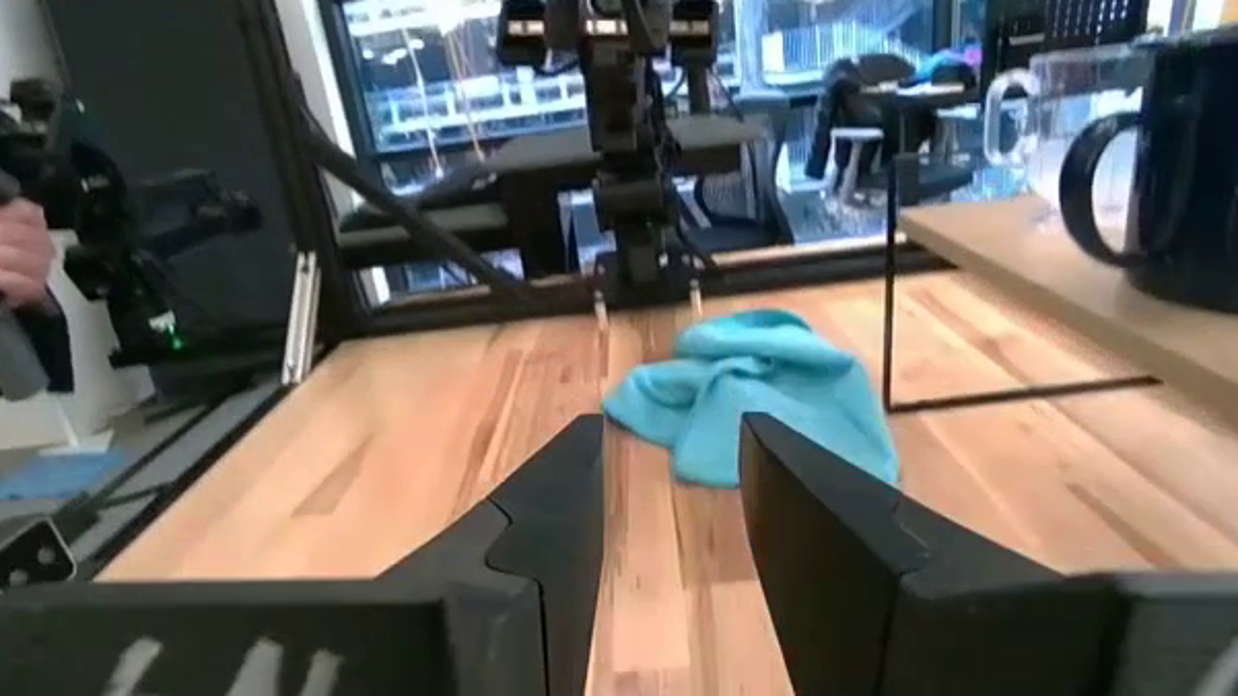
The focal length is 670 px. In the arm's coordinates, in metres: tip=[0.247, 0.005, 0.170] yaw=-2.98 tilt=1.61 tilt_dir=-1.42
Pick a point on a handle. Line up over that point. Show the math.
Handle: at (1101, 132)
Where the gripper would land: below the image
Gap right in the image ≈ 0.157 m
Gap up in the image ≈ 0.135 m
Image right, in the arm's axes = (cos(yaw), sin(yaw)) = (cos(-2.98), sin(-2.98)) = (-0.987, -0.161)
Image up, in the arm's axes = (-sin(yaw), cos(yaw)) = (0.161, -0.987)
Move = gap right × image right + gap up × image up = 0.157 × (-0.987, -0.161) + 0.135 × (0.161, -0.987) = (-0.133, -0.159) m
Target = tip + move = (0.247, 0.005) + (-0.133, -0.159) = (0.114, -0.154) m
Distance to move = √((-0.133)² + (-0.159)²) = 0.207 m
Lined up to begin with (within 0.02 m)? 0.207 ≥ 0.02, so no
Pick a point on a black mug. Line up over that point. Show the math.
Black mug: at (1191, 256)
Where the gripper would land: below the image
Gap right in the image ≈ 0.183 m
Gap up in the image ≈ 0.120 m
Image right, in the arm's axes = (cos(yaw), sin(yaw)) = (cos(-2.98), sin(-2.98)) = (-0.987, -0.161)
Image up, in the arm's axes = (-sin(yaw), cos(yaw)) = (0.161, -0.987)
Move = gap right × image right + gap up × image up = 0.183 × (-0.987, -0.161) + 0.120 × (0.161, -0.987) = (-0.161, -0.148) m
Target = tip + move = (0.247, 0.005) + (-0.161, -0.148) = (0.086, -0.143) m
Distance to move = √((-0.161)² + (-0.148)²) = 0.219 m
Lined up to begin with (within 0.02 m)? 0.219 ≥ 0.02, so no
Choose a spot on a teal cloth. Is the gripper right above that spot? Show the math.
Teal cloth: at (757, 365)
Where the gripper would land: below the image
Gap right in the image ≈ 0.082 m
Gap up in the image ≈ 0.386 m
Image right, in the arm's axes = (cos(yaw), sin(yaw)) = (cos(-2.98), sin(-2.98)) = (-0.987, -0.161)
Image up, in the arm's axes = (-sin(yaw), cos(yaw)) = (0.161, -0.987)
Move = gap right × image right + gap up × image up = 0.082 × (-0.987, -0.161) + 0.386 × (0.161, -0.987) = (-0.019, -0.394) m
Target = tip + move = (0.247, 0.005) + (-0.019, -0.394) = (0.228, -0.389) m
Distance to move = √((-0.019)² + (-0.394)²) = 0.394 m
Lined up (within 0.02 m)? 0.394 ≥ 0.02, so no
